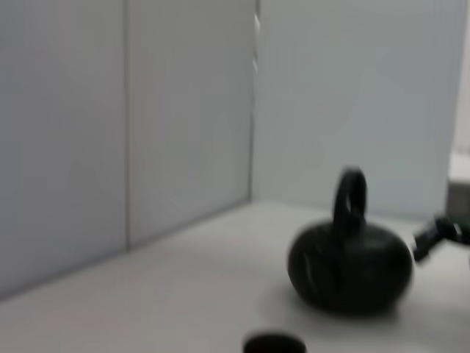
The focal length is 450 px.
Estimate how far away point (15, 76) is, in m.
0.492
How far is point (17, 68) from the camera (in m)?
0.494
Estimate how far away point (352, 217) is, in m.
0.476
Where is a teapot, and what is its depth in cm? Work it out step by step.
Position in the image: (349, 268)
Edges: (316, 224), (404, 288)
Size in pixels = √((404 − 316)² + (288 − 224)²) = 109 px
Real size ≈ 11.1 cm
Depth = focal length × real size ÷ size in pixels = 450 × 11.1 ÷ 109 = 45.8 cm
